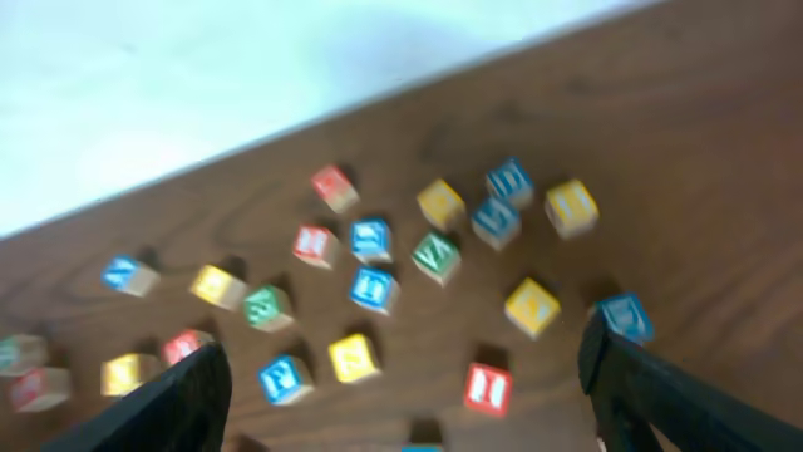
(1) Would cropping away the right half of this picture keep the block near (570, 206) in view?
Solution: no
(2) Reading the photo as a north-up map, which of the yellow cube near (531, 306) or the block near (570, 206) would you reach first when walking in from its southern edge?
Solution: the yellow cube
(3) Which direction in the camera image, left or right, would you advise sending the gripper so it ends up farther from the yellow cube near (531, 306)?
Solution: left
